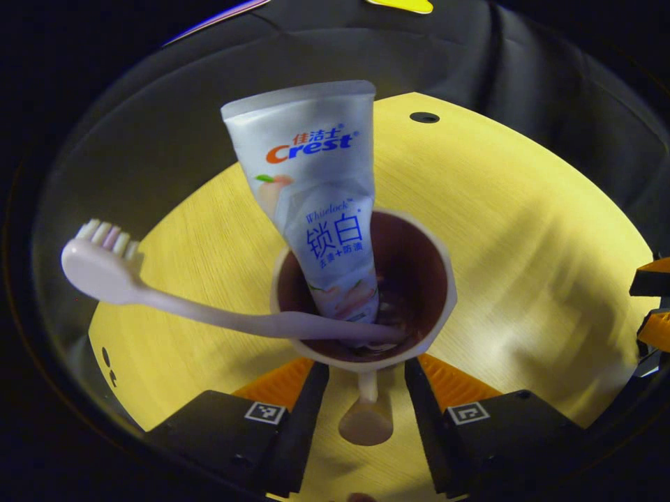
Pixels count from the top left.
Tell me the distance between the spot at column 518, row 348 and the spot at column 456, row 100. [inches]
Approx. 26.6 in
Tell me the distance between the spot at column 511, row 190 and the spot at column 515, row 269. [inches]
Approx. 4.9 in
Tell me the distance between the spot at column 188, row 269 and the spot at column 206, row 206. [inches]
Approx. 4.0 in
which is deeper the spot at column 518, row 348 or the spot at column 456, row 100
The spot at column 456, row 100
